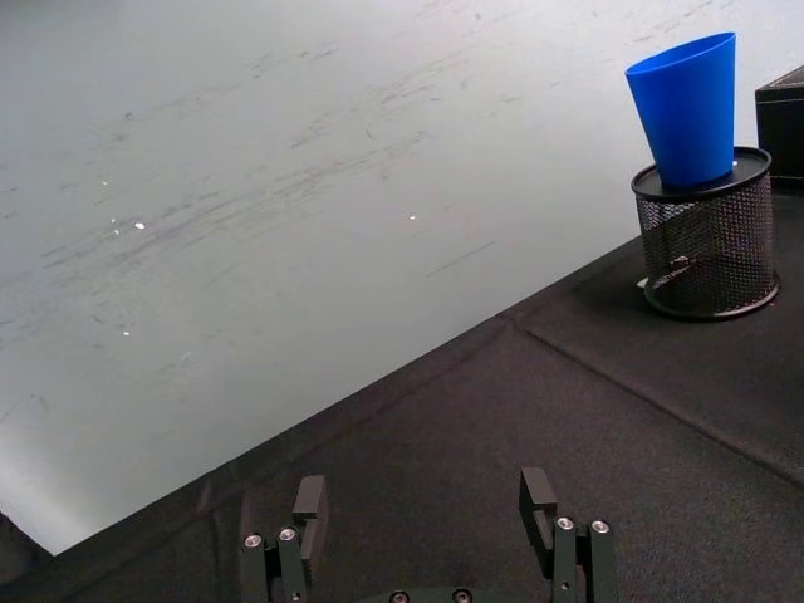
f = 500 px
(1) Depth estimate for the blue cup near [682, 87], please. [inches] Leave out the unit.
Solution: 11.7
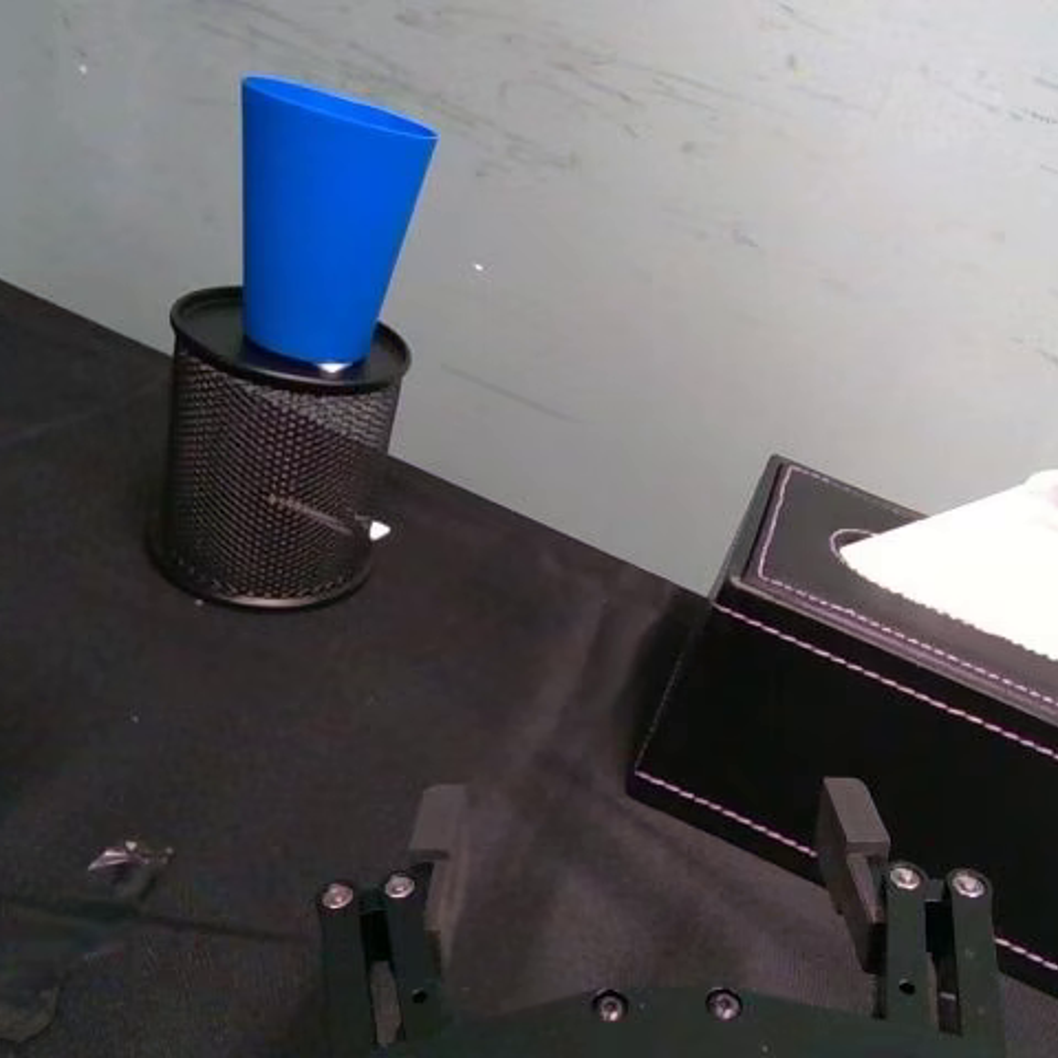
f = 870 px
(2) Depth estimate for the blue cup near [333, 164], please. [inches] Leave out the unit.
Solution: 10.3
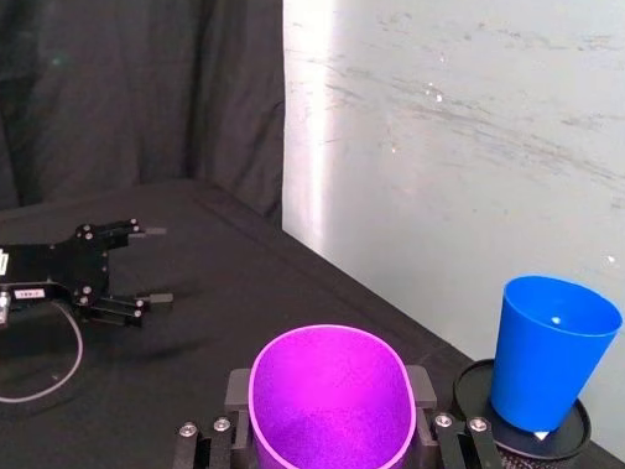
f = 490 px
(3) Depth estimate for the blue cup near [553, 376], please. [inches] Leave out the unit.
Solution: 10.6
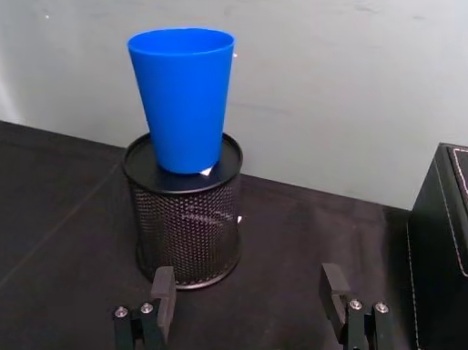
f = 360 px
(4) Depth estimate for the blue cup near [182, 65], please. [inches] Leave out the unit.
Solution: 7.3
